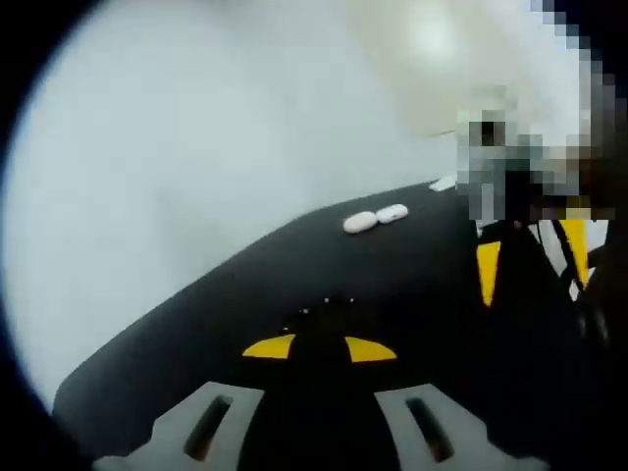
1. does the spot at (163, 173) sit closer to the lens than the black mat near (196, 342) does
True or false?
false
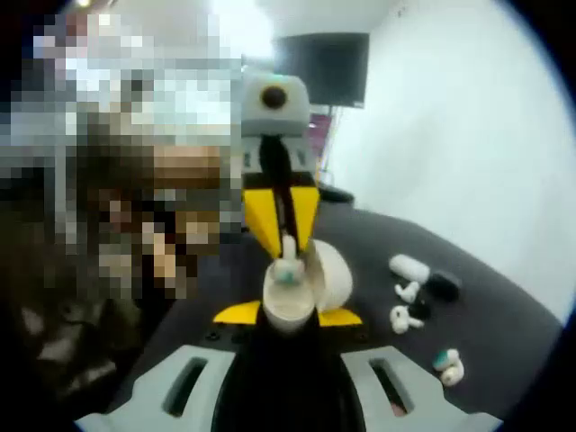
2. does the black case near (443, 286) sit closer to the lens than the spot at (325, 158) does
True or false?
true
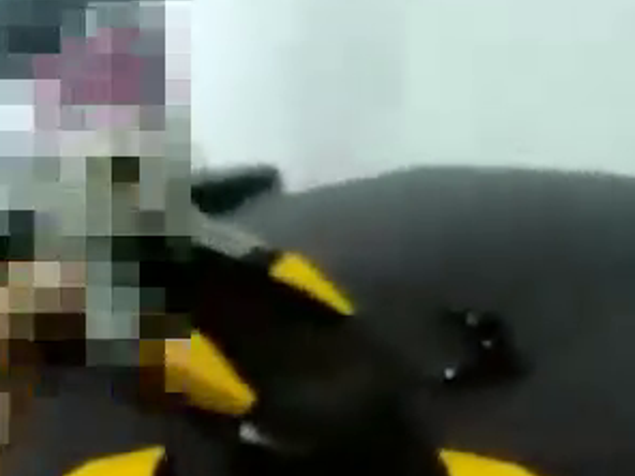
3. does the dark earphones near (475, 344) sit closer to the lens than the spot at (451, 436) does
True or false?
false
